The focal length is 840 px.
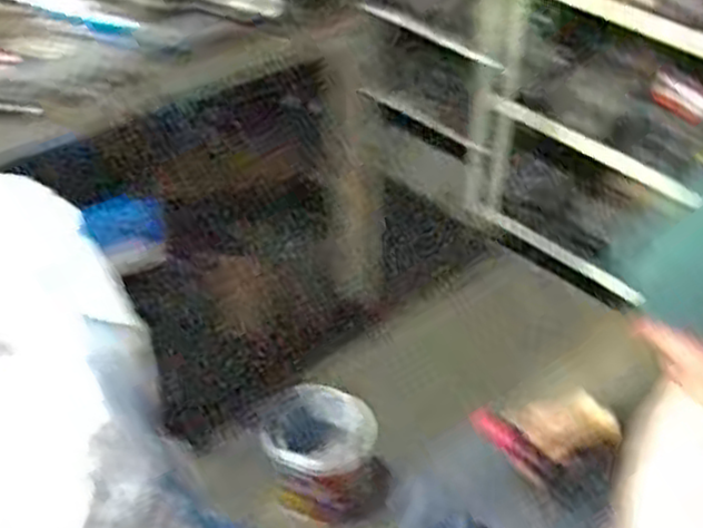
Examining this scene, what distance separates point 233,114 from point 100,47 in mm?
253

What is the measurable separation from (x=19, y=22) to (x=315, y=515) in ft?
3.210

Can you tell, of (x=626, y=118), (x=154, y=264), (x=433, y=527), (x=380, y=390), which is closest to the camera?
(x=433, y=527)

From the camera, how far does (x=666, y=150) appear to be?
192.0 cm

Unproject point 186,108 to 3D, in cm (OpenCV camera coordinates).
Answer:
(-27.1, -26.3, 149.1)

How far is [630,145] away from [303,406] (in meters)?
1.011

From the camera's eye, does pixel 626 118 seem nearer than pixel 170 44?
No

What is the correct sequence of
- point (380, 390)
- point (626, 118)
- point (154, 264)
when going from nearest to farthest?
point (154, 264) → point (626, 118) → point (380, 390)

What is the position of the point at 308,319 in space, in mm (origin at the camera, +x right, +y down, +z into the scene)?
(-92, 133, 2057)

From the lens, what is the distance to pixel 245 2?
1.503m

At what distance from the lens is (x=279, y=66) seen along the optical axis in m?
1.549

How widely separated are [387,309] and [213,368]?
467 millimetres

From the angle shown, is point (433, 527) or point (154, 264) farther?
point (154, 264)

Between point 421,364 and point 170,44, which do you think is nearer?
point 170,44

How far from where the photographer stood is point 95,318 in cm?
126.8

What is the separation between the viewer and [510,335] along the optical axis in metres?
2.186

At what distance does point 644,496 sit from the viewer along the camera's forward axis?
3.456 feet

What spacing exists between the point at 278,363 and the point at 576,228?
0.853 meters

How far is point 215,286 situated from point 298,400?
39.0 centimetres

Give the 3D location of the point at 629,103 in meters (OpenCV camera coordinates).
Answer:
(0.668, -0.385, 1.944)

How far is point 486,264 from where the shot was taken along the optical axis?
217.9 centimetres

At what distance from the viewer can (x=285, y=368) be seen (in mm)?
2061

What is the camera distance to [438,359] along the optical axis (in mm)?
2192
